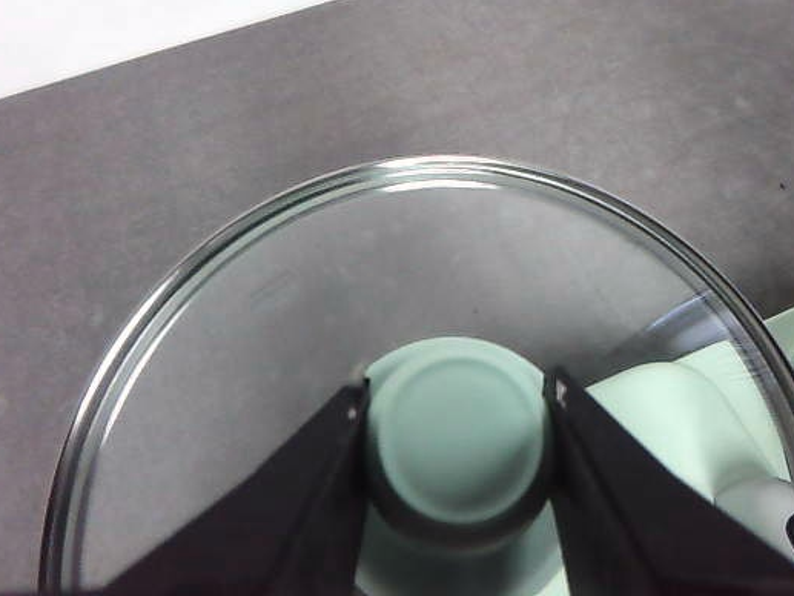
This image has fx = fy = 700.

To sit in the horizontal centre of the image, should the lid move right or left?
Right.
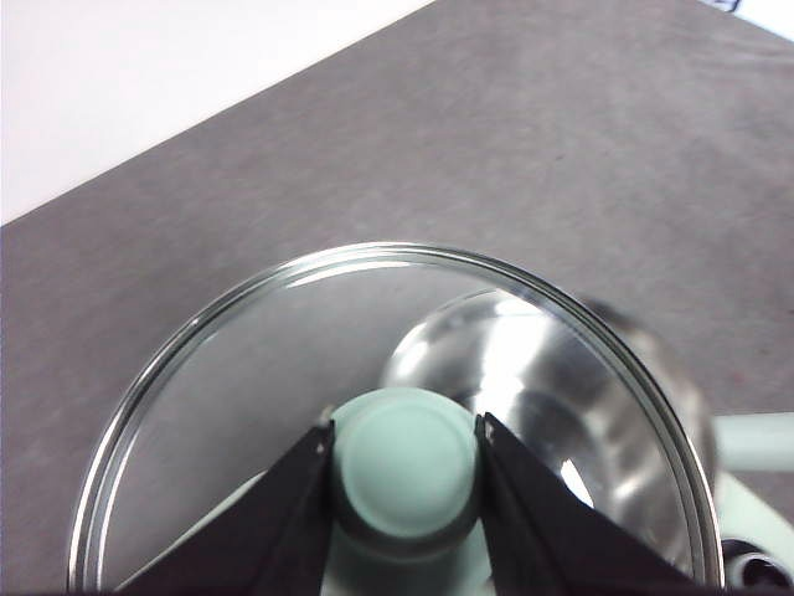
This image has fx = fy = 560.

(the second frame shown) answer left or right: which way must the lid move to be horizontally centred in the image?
Left.
